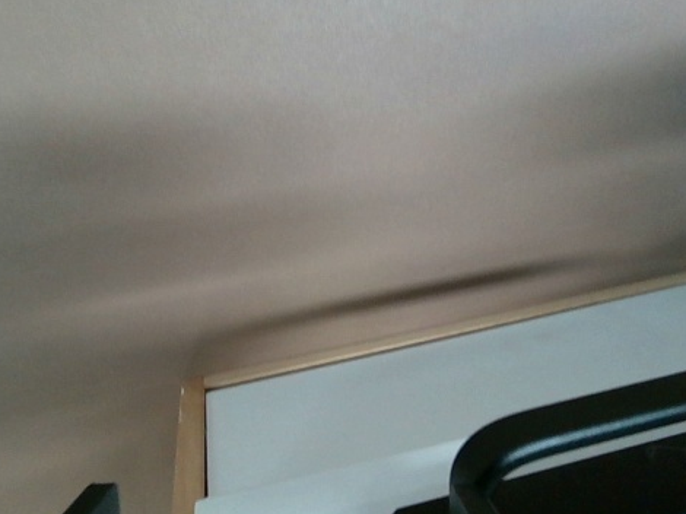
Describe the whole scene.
A white panel with a light wood-coloured edge stands against a plain beige-grey surface that carries soft shadows. In the lower right is a dark, rounded bar shaped like a handle, with a black area beneath it. A small dark object pokes in at the bottom left edge.
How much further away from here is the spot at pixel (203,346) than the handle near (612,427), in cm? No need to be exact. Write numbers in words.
Thirteen centimetres
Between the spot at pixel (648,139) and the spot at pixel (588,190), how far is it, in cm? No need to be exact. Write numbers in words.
Four centimetres
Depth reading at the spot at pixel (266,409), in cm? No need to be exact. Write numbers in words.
Twenty-seven centimetres
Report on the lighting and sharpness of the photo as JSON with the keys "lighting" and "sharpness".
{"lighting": "dim and soft, with diffuse shadows", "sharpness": "slightly soft and grainy"}
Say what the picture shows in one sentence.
A tilted close-up of a white panel with a pale wood edge, a black curved bar in front of it, and a plain beige-grey surface behind.
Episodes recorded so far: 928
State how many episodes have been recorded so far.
928 episodes
